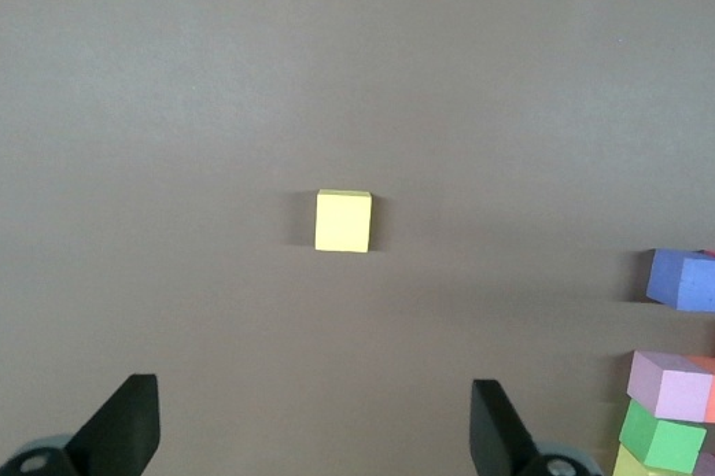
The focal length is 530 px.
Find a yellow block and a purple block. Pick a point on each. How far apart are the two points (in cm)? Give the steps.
Yellow block: pixel (342, 210), depth: about 59.1 cm
Purple block: pixel (666, 384), depth: about 61.9 cm
Gap in the image plane: about 43.1 cm
Depth gap = 61.9 - 59.1 = 2.8 cm
Distance = sqrt(gap in the image plane^2 + depth gap^2) = sqrt(43.1^2 + 2.8^2) = 43.2 cm
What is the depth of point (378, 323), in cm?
66.7
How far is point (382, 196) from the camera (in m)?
0.649
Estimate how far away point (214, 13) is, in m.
0.622
